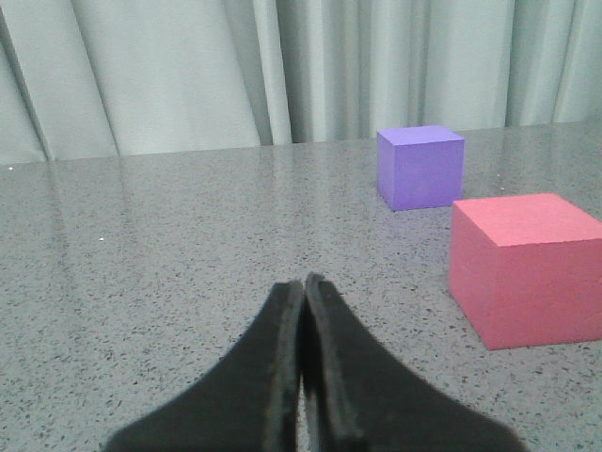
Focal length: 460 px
Operator: Camera-wise, pixel (547, 415) or pixel (224, 369), which is closer?
Robot: It's pixel (224, 369).
Operator: Camera-wise, pixel (189, 242) or pixel (150, 97), which is closer?
Robot: It's pixel (189, 242).
Operator: Camera-wise, pixel (395, 352) or pixel (402, 206), which is closer?
Robot: It's pixel (395, 352).
